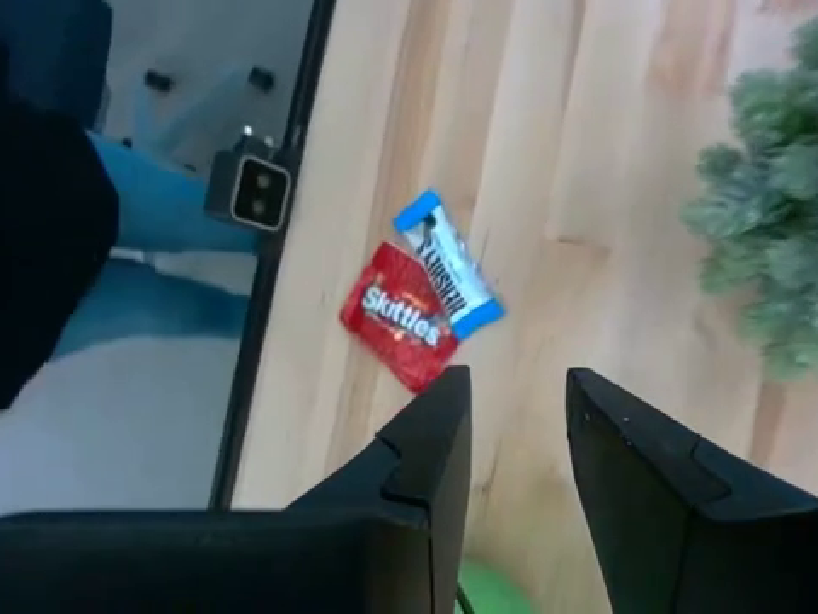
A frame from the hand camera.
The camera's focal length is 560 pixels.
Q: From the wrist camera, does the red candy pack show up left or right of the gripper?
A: Left.
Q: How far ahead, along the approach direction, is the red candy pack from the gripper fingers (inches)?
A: 9.2 in.
